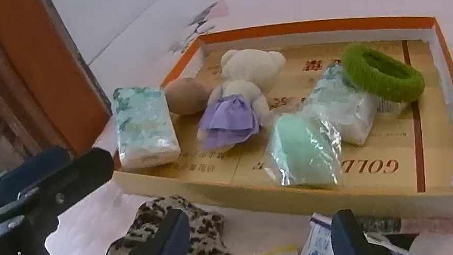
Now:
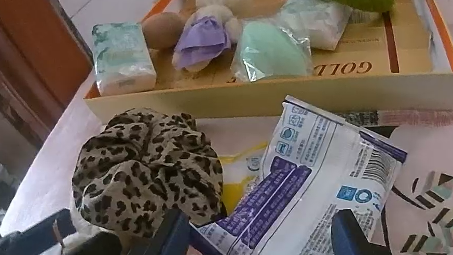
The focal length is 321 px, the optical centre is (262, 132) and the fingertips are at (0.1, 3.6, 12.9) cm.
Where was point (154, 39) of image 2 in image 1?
[177, 105]
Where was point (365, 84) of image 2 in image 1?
[391, 201]
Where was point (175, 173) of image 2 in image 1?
out of view
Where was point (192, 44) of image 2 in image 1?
[219, 126]
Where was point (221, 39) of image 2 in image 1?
[249, 122]
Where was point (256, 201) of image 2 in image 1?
out of view
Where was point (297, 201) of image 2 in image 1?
out of view
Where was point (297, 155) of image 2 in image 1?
out of view
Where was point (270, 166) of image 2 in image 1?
out of view
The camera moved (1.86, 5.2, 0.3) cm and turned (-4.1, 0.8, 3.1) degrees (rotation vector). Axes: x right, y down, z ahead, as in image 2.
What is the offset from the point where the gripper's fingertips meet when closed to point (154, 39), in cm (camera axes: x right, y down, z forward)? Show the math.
Same point in image 1: (177, 105)
Lens distortion: too large to triangulate
Depth by eye ≈ 30.7 cm
Right of the camera ≈ -11.1 cm
Down from the camera ≈ -9.6 cm
Offset = (right, down, depth) - fingertips = (-11.1, -9.6, 30.7) - (0.1, 3.6, 12.9) = (-11.2, -13.2, 17.8) cm
Would the fingertips close on that exact spot? no
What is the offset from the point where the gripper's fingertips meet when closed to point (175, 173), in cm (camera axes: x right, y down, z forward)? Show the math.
Same point in image 1: out of view, so can't triangulate
Depth by eye ≈ 15.6 cm
Right of the camera ≈ -4.4 cm
Down from the camera ≈ 2.0 cm
Offset = (right, down, depth) - fingertips = (-4.4, 2.0, 15.6) - (0.1, 3.6, 12.9) = (-4.5, -1.6, 2.7) cm
Would the fingertips close on that exact spot? no
